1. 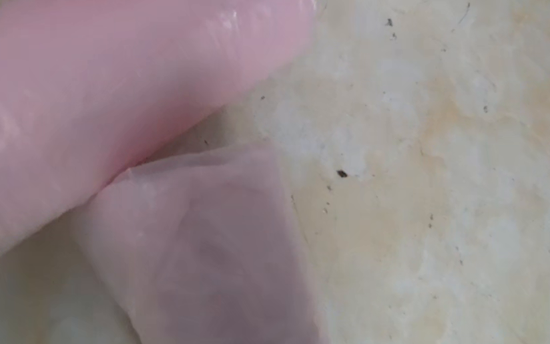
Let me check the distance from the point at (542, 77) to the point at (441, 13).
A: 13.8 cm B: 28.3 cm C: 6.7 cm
C
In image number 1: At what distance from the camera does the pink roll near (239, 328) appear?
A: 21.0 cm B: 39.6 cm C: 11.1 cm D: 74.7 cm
C
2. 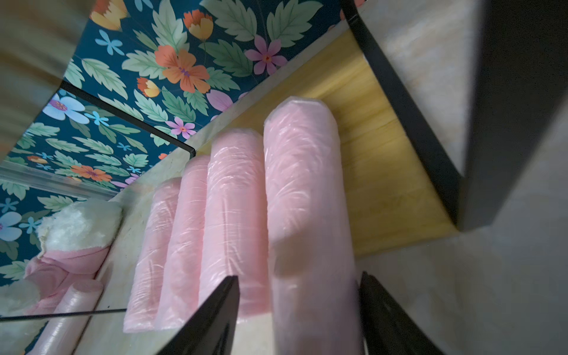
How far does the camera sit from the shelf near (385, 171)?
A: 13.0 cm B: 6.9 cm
A
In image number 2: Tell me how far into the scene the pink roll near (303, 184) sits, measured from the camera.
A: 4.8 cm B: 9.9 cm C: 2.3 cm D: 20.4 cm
B
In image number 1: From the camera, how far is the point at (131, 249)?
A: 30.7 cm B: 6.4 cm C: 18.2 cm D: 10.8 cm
D
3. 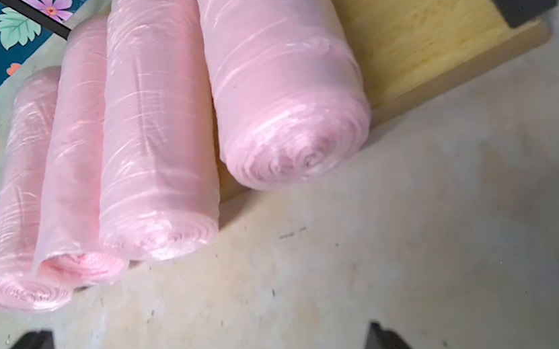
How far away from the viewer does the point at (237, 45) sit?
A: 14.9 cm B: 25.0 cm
A
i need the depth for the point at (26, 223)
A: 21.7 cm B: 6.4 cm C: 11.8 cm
A
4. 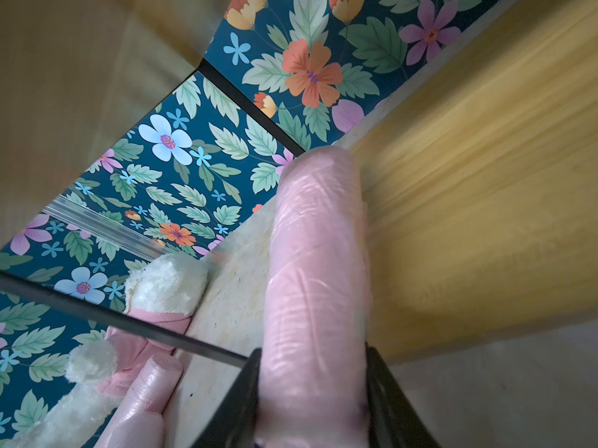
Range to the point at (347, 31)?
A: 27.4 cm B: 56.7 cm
A
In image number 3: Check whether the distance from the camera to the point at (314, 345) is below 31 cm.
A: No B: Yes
B
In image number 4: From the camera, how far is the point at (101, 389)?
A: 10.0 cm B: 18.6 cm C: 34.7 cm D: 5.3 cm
C
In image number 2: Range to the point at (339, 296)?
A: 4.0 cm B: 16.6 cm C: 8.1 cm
C
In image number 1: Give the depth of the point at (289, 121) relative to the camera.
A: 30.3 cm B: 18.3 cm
B
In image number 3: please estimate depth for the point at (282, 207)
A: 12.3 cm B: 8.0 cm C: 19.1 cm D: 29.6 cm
C
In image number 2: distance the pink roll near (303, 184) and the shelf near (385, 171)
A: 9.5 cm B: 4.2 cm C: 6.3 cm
C
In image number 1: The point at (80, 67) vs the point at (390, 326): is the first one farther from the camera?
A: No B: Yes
A
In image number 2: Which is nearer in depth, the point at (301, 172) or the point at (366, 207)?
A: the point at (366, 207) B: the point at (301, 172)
B
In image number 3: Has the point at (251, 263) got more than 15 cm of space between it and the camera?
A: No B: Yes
B
